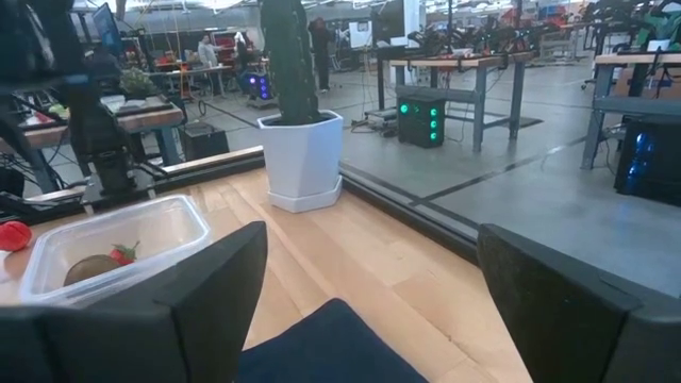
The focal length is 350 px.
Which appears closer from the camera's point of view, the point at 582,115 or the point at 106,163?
the point at 106,163

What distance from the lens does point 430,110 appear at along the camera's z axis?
278.2 centimetres

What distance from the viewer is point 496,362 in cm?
28.1

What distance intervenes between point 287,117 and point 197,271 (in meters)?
0.484

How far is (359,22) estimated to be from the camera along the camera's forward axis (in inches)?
145.75

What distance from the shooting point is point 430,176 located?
2448 millimetres

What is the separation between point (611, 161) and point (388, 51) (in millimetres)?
1797

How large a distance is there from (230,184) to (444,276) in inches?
19.04

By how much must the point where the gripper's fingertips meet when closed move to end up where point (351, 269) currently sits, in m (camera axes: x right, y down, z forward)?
(0.004, 0.076, 0.303)

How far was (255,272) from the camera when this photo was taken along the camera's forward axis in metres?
0.096

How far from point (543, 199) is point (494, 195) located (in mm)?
268

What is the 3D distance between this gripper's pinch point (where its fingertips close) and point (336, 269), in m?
0.316

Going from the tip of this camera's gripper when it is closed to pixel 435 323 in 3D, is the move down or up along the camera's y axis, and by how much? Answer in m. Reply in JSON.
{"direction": "down", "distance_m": 0.107}

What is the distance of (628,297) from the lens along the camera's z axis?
6.4cm

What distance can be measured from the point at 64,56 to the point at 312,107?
1.020 feet

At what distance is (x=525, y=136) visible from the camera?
296.9 cm

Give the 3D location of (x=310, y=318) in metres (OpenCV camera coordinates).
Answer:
(-0.028, 0.121, 0.325)

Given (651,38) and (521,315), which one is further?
(651,38)

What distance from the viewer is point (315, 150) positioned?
519 mm

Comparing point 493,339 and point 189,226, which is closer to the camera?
point 493,339

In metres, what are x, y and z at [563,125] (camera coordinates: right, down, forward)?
(2.041, -0.592, 3.126)

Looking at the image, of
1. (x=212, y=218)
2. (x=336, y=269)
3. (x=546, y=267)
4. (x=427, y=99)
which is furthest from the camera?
(x=427, y=99)

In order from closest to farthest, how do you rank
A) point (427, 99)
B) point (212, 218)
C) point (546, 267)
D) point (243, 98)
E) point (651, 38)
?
point (546, 267) → point (212, 218) → point (651, 38) → point (427, 99) → point (243, 98)

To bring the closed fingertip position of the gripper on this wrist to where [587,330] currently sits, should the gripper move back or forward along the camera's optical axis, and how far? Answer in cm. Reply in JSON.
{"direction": "back", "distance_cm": 4.3}

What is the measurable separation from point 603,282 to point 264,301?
1.156 ft

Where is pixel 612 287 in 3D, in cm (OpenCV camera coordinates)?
(5.4, 1.9, 6.8)

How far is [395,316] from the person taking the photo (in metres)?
0.336
